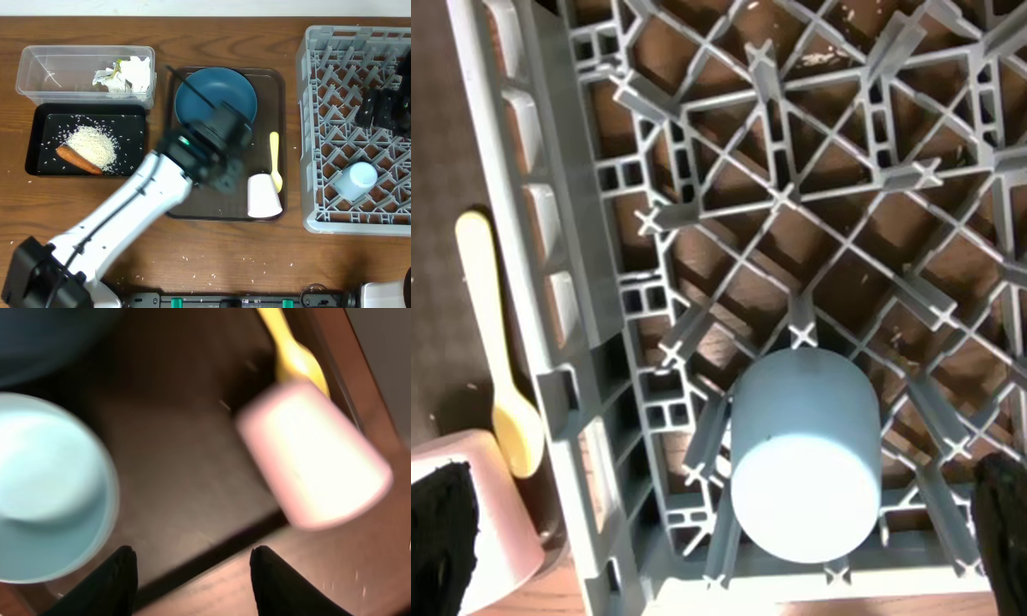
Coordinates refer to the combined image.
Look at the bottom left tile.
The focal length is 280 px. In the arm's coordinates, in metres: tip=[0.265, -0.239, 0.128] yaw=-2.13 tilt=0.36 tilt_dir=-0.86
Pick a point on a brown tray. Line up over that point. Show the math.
Brown tray: at (198, 478)
Going straight down, the gripper lands at: (172, 485)
Offset right in the image ≈ 0.021 m
Offset up in the image ≈ 0.005 m
Image right, in the arm's axes = (cos(yaw), sin(yaw)) = (cos(-2.13), sin(-2.13)) = (-0.531, -0.848)
Image up, in the arm's axes = (-sin(yaw), cos(yaw)) = (0.848, -0.531)
Move = offset right × image right + offset up × image up = 0.021 × (-0.531, -0.848) + 0.005 × (0.848, -0.531) = (-0.007, -0.020) m
New position = tip + move = (0.265, -0.239) + (-0.007, -0.020) = (0.258, -0.259) m
Distance to move = √((-0.007)² + (-0.020)²) = 0.021 m
Lined up before moving (within 0.02 m)? 0.021 ≥ 0.02, so no
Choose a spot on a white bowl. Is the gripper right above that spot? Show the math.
White bowl: at (11, 486)
Going straight down, the gripper lands at: (172, 485)
Offset right in the image ≈ -0.119 m
Offset up in the image ≈ 0.001 m
Image right, in the arm's axes = (cos(yaw), sin(yaw)) = (cos(-2.13), sin(-2.13)) = (-0.531, -0.848)
Image up, in the arm's axes = (-sin(yaw), cos(yaw)) = (0.848, -0.531)
Move = offset right × image right + offset up × image up = -0.119 × (-0.531, -0.848) + 0.001 × (0.848, -0.531) = (0.064, 0.100) m
New position = tip + move = (0.265, -0.239) + (0.064, 0.100) = (0.329, -0.139) m
Distance to move = √(0.064² + 0.100²) = 0.119 m
Lined up (within 0.02 m)? 0.119 ≥ 0.02, so no
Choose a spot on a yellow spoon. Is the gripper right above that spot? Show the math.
Yellow spoon: at (289, 348)
Going straight down, the gripper lands at: (172, 485)
Offset right in the image ≈ 0.086 m
Offset up in the image ≈ 0.104 m
Image right, in the arm's axes = (cos(yaw), sin(yaw)) = (cos(-2.13), sin(-2.13)) = (-0.531, -0.848)
Image up, in the arm's axes = (-sin(yaw), cos(yaw)) = (0.848, -0.531)
Move = offset right × image right + offset up × image up = 0.086 × (-0.531, -0.848) + 0.104 × (0.848, -0.531) = (0.043, -0.128) m
New position = tip + move = (0.265, -0.239) + (0.043, -0.128) = (0.308, -0.367) m
Distance to move = √(0.043² + (-0.128)²) = 0.135 m
Lined up (within 0.02 m)? 0.135 ≥ 0.02, so no
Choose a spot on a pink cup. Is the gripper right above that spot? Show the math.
Pink cup: at (316, 456)
Going straight down, the gripper lands at: (172, 485)
Offset right in the image ≈ 0.085 m
Offset up in the image ≈ 0.028 m
Image right, in the arm's axes = (cos(yaw), sin(yaw)) = (cos(-2.13), sin(-2.13)) = (-0.531, -0.848)
Image up, in the arm's axes = (-sin(yaw), cos(yaw)) = (0.848, -0.531)
Move = offset right × image right + offset up × image up = 0.085 × (-0.531, -0.848) + 0.028 × (0.848, -0.531) = (-0.021, -0.087) m
New position = tip + move = (0.265, -0.239) + (-0.021, -0.087) = (0.244, -0.326) m
Distance to move = √((-0.021)² + (-0.087)²) = 0.089 m
Lined up (within 0.02 m)? 0.089 ≥ 0.02, so no
